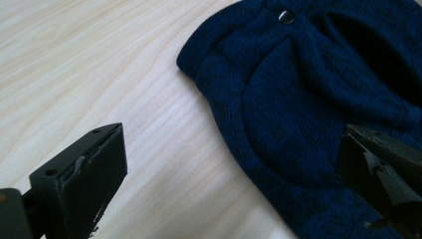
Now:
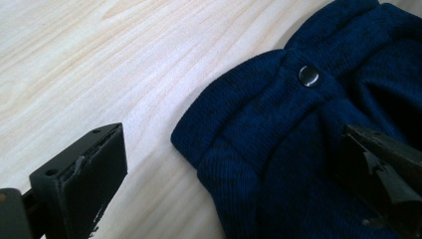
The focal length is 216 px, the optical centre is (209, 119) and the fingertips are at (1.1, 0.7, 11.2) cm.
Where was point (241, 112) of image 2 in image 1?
[230, 34]
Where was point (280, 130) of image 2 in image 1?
[260, 48]
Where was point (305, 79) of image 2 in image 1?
[284, 21]
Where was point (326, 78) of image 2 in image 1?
[300, 17]
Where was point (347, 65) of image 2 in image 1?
[317, 9]
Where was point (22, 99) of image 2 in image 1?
[64, 36]
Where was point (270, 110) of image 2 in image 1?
[253, 34]
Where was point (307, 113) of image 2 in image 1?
[283, 39]
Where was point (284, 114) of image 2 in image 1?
[264, 38]
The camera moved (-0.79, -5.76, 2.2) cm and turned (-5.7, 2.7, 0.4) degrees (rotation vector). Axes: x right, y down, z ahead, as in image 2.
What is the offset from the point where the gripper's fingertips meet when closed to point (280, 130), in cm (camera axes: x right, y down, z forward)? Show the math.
Match in image 1: (260, 48)
Lens distortion: small
Without the rotation = (260, 48) rotated by (5.7, -2.7, -0.4) degrees = (251, 24)
Shift in y = 24 − 130 = -106 px
Pixels from centre = 24 − 119 = -95 px
Depth = (focal length × move down − pixels from centre × move ahead) ÷ shift = (216 × (-5.76) − (-95) × 2.2) ÷ (-106) = (-1244.16 − (-209)) ÷ (-106) = -1035.16 ÷ (-106) = 9.8 cm
Right of the camera = (x − centre x) × depth ÷ focal length = (280 − 209) × 9.8 ÷ 216 = 3.2 cm
Down from the camera = (y − centre y) × depth ÷ focal length = (130 − 119) × 9.8 ÷ 216 = 0.5 cm
From the fingertips = (right, down, depth) − fingertips = (3.2, 0.5, 9.8) − (1.1, 0.7, 11.2) = (2.1, -0.2, -1.4) cm
Between the fingers? maybe
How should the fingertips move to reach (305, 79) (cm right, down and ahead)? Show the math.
Match in image 1: (284, 21)
Lens distortion: small
Without the rotation = (284, 21) rotated by (5.7, -2.7, -0.4) degrees = (276, -5)
Shift in y = -5 − 79 = -84 px
Pixels from centre = -5 − 119 = -124 px
Depth = (focal length × move down − pixels from centre × move ahead) ÷ shift = (216 × (-5.76) − (-124) × 2.2) ÷ (-84) = (-1244.16 − (-272.8)) ÷ (-84) = -971.36 ÷ (-84) = 11.6 cm
Right of the camera = (x − centre x) × depth ÷ focal length = (305 − 209) × 11.6 ÷ 216 = 5.2 cm
Down from the camera = (y − centre y) × depth ÷ focal length = (79 − 119) × 11.6 ÷ 216 = -2.1 cm
From the fingertips = (right, down, depth) − fingertips = (5.2, -2.1, 11.6) − (1.1, 0.7, 11.2) = (4.1, -2.8, 0.4) cm
Between the fingers? no
